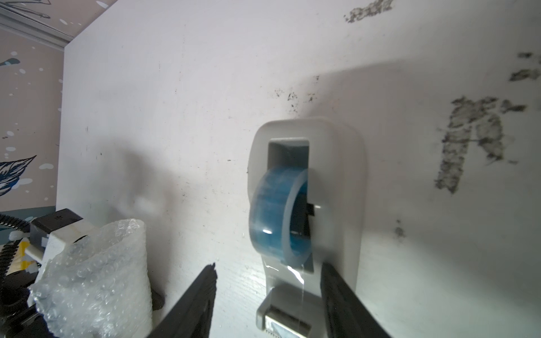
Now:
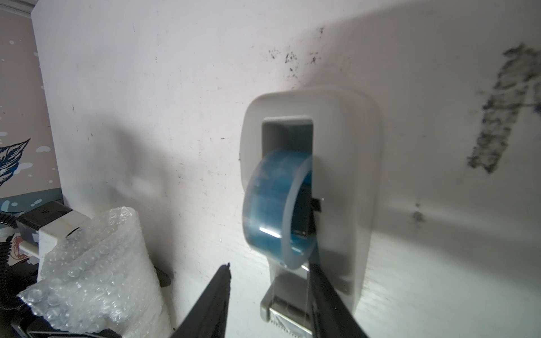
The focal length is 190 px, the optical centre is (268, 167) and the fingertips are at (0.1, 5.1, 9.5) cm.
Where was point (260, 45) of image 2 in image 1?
[267, 85]
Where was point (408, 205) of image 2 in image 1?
[390, 221]
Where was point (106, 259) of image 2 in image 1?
[112, 264]
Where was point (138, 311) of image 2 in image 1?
[128, 331]
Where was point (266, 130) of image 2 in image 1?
[271, 149]
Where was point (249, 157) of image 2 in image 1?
[256, 170]
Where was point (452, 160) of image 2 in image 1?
[422, 182]
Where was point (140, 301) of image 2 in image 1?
[132, 319]
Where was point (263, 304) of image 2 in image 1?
[259, 311]
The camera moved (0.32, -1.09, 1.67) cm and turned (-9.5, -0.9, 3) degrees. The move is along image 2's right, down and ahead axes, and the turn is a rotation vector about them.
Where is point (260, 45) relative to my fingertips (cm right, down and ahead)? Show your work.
Same point in image 1: (267, 85)
Lens distortion: small
With the camera's turn undone = (267, 85) rotated by (9.5, 0.9, -3) degrees = (264, 44)
Disparity in x = 264 − 260 = 4 px, too small to triangulate
Depth by eye ≈ 12.9 cm
Right of the camera ≈ -0.6 cm
Down from the camera ≈ -7.7 cm
From the fingertips = (right, down, depth) − fingertips = (-0.6, -7.7, 12.9) − (0.1, 5.1, 9.5) = (-0.7, -12.8, 3.4) cm
Between the fingers? no
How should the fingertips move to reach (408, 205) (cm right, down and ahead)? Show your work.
Same point in image 1: (390, 221)
Lens distortion: small
With the camera's turn undone = (390, 221) rotated by (9.5, 0.9, -3) degrees = (392, 182)
Disparity in y = 182 − 205 = -23 px
Pixels from centre = 182 − 167 = 15 px
Depth = (focal length × move down − pixels from centre × move ahead) / disparity = (190 × (-1.09) − 15 × 1.67) / (-23) = (-207.1 − 25.05) / (-23) = -232.15 / (-23) = 10.1 cm
Right of the camera = (x − centre x) × depth / focal length = (408 − 268) × 10.1 / 190 = 7.4 cm
Down from the camera = (y − centre y) × depth / focal length = (205 − 167) × 10.1 / 190 = 2.0 cm
From the fingertips = (right, down, depth) − fingertips = (7.4, 2.0, 10.1) − (0.1, 5.1, 9.5) = (7.3, -3.1, 0.6) cm
Between the fingers? no
